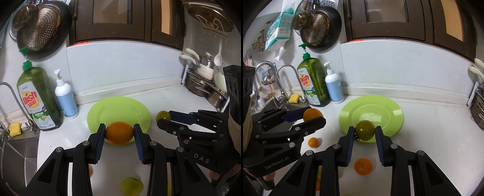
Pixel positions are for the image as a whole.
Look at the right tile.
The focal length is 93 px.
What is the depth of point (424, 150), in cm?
20.3
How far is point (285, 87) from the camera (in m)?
0.58
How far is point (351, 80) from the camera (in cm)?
43.0
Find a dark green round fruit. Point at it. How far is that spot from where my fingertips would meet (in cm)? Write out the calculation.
Where the fingertips would meet: at (365, 129), depth ≈ 12.9 cm
Dark green round fruit: at (365, 132), depth ≈ 11.5 cm
Forward = object depth - fingertip depth = 11.5 - 12.9 = -1.4 cm
Right of the fingertips ≈ 0.0 cm
Down from the fingertips ≈ 0.0 cm
Total distance = sqrt(forward^2 + right^2 + down^2) = sqrt((-1.4)^2 + 0.0^2 + 0.0^2) = 1.4 cm
